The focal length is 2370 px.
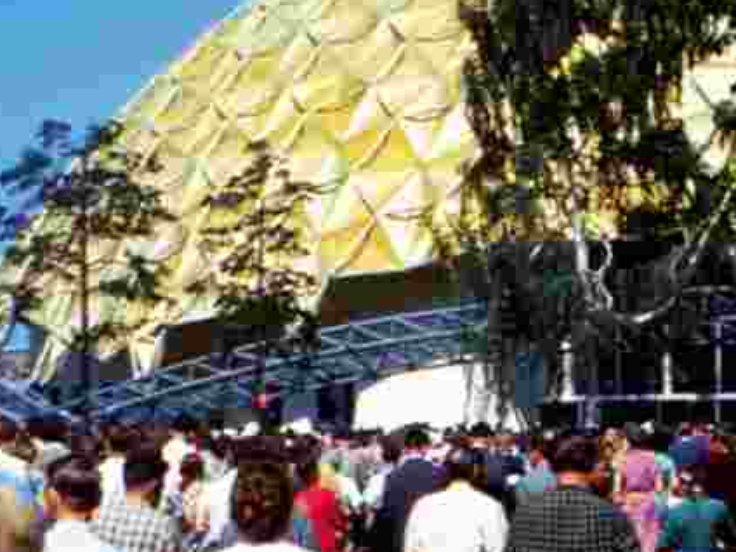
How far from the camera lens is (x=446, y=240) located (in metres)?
50.8

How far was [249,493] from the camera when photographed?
26.9ft

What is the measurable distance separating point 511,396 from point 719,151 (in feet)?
35.6

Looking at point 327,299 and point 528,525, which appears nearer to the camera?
point 528,525

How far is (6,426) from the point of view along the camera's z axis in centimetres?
1921

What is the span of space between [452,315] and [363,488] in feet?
89.5

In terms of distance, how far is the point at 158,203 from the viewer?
180ft

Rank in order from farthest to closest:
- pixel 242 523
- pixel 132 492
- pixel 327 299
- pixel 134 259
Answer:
pixel 327 299, pixel 134 259, pixel 132 492, pixel 242 523

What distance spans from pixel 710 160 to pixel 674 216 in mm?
16813

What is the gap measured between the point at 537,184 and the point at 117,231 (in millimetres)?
9257

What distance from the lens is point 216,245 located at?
177 ft

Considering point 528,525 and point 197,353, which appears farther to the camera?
point 197,353

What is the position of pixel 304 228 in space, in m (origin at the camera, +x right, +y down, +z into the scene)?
(-1.57, -1.18, 58.49)

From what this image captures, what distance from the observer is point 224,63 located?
74378 millimetres

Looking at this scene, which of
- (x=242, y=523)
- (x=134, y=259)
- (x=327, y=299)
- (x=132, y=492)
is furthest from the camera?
(x=327, y=299)

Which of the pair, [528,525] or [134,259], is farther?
[134,259]

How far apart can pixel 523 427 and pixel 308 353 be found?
18.0 ft

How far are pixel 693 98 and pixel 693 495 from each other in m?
40.3

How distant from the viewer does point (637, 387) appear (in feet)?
192

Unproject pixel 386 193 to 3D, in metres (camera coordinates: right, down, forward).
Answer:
(0.45, -2.05, 58.93)

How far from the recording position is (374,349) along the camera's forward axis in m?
57.0

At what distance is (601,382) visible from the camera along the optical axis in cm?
5841

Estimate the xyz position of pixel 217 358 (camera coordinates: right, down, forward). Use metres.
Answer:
(-3.62, 1.99, 56.96)
